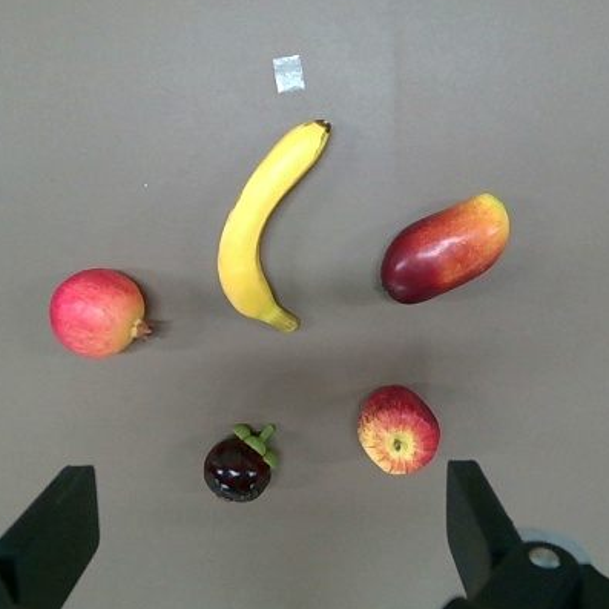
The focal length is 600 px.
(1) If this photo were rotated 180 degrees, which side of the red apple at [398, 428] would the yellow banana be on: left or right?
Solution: right
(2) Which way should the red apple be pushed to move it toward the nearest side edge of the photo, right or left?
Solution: right
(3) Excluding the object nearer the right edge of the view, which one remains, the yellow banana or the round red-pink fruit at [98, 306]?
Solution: the round red-pink fruit
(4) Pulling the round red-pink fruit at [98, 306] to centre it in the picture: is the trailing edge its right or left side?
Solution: left
